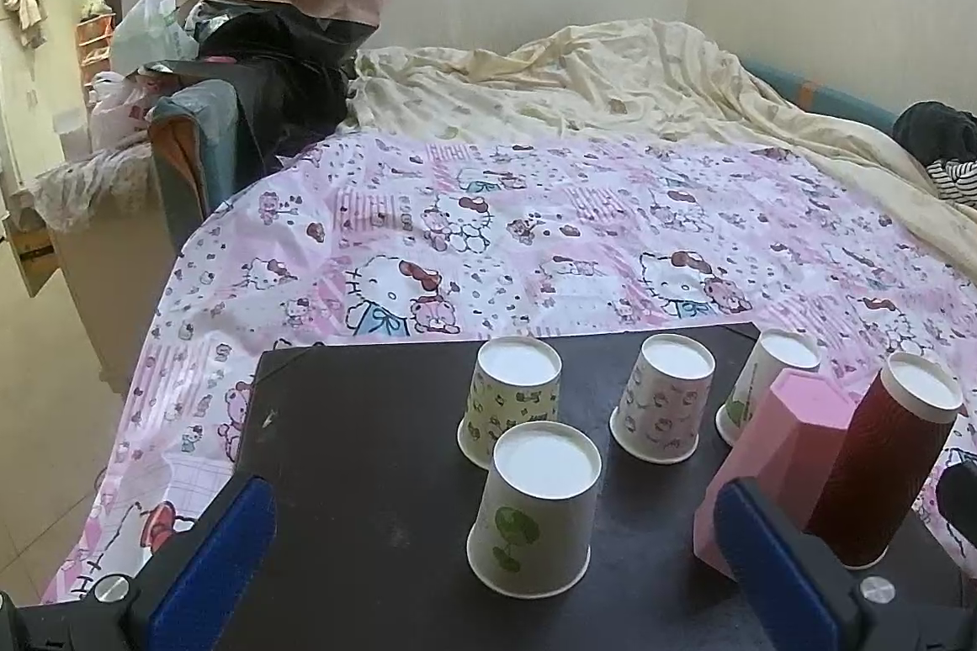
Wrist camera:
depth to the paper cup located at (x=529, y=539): 23.5 centimeters
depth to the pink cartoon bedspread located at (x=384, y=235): 62.3 centimeters
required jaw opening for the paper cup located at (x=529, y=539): 5.5 centimeters
